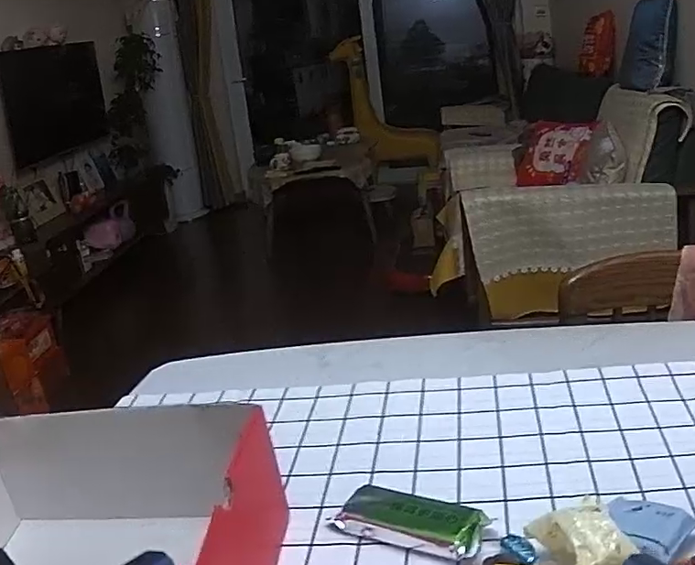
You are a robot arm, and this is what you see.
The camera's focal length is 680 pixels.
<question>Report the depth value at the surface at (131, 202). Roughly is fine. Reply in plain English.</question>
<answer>The distance between the lens and the surface at (131, 202) is 4.3 m.</answer>
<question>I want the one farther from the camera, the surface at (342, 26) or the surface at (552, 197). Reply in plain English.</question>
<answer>Between the surface at (342, 26) and the surface at (552, 197), the more distant from the lens is the surface at (342, 26).</answer>
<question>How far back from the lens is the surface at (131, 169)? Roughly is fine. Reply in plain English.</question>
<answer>The camera is separated from the surface at (131, 169) by 4.6 m.</answer>
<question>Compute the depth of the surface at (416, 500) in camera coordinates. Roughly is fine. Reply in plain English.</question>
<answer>The picture puts the surface at (416, 500) at a depth of 0.5 m.</answer>
